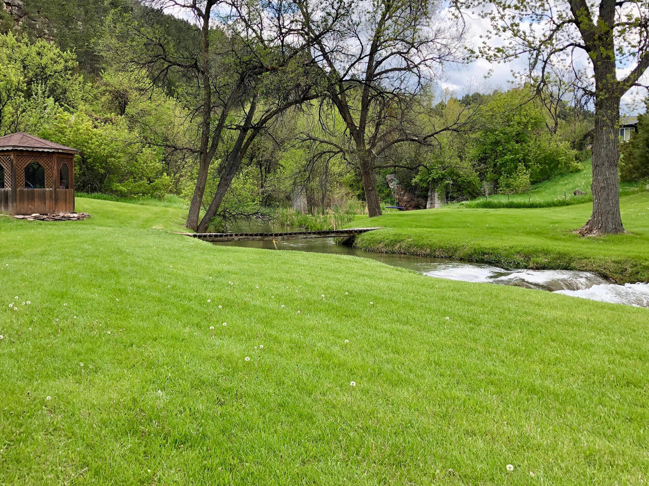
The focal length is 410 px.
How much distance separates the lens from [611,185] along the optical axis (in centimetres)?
1518

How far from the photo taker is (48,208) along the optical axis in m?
21.2

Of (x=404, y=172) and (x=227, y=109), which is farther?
(x=404, y=172)

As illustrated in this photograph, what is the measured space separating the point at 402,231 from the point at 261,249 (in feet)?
29.0

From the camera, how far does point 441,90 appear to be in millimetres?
58197

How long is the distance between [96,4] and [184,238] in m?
64.3

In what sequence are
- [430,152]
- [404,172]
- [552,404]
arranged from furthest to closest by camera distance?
1. [404,172]
2. [430,152]
3. [552,404]

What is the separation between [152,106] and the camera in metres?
38.4

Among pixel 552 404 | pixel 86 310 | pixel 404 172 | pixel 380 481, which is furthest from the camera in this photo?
pixel 404 172

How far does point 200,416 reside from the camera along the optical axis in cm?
366

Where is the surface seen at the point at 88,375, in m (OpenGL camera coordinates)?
(-2.52, -1.42, -4.24)

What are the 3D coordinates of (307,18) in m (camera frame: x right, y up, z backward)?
(-0.76, 9.87, -17.61)

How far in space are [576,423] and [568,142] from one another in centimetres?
4817

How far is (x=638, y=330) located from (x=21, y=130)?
36.7 meters

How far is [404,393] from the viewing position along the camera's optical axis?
416 centimetres

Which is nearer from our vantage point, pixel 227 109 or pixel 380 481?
pixel 380 481

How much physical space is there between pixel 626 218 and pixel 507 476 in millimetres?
22369

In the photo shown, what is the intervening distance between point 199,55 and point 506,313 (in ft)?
60.8

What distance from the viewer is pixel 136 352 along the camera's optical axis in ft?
15.9

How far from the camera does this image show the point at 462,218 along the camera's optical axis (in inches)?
984

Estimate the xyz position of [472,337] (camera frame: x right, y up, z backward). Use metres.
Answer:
(2.10, -1.34, -5.93)

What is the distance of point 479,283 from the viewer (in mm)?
9964

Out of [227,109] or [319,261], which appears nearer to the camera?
[319,261]
